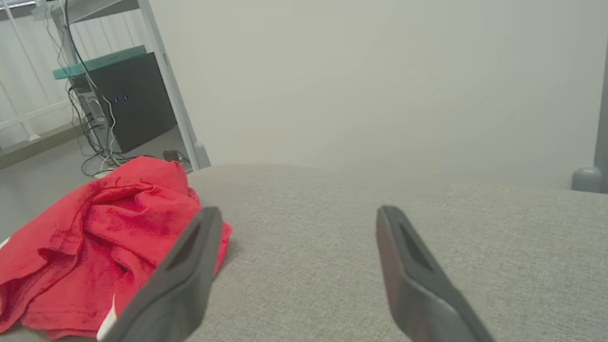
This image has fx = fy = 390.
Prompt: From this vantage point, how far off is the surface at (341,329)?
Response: 23.5 centimetres.

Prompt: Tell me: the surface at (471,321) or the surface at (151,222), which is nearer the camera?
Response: The surface at (471,321).

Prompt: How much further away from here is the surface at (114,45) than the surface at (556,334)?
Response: 221.9 centimetres.

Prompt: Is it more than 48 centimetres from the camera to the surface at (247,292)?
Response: No.

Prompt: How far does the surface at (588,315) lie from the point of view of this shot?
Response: 21.1 centimetres.

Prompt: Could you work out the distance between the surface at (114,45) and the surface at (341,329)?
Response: 266.6 centimetres.

